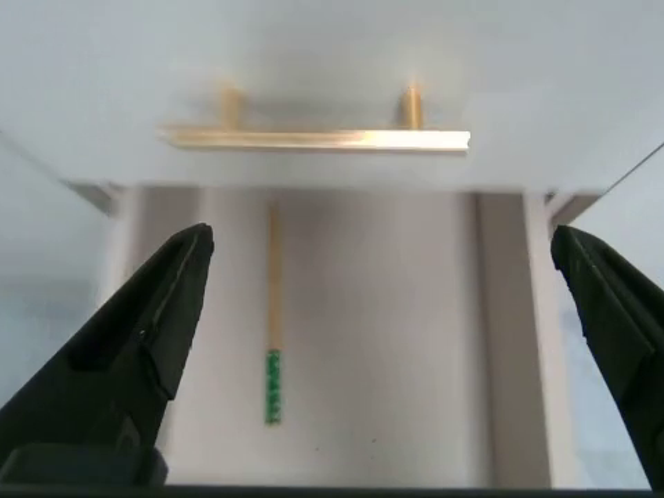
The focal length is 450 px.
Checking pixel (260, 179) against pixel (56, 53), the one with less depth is pixel (56, 53).
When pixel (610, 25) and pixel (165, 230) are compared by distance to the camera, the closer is pixel (610, 25).
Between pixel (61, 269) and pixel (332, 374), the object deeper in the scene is pixel (61, 269).
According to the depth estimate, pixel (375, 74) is 22.8 centimeters from the camera.
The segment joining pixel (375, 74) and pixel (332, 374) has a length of 33.3 centimeters.
